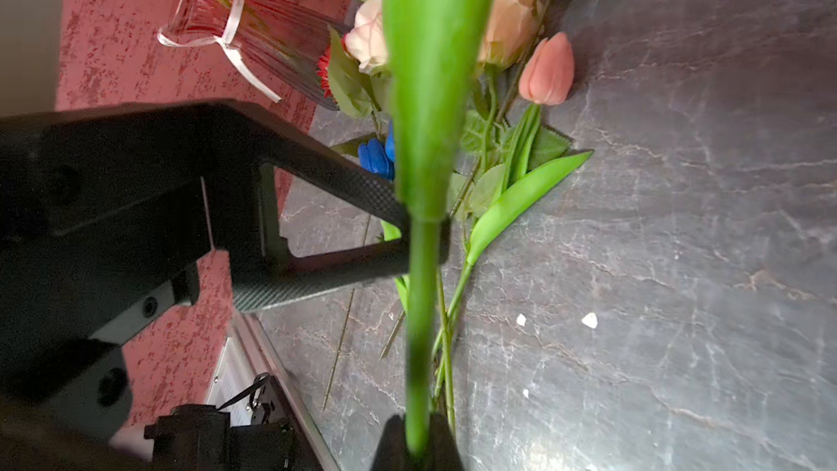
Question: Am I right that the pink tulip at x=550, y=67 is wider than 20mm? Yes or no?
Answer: Yes

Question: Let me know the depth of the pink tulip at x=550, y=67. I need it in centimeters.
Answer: 26.8cm

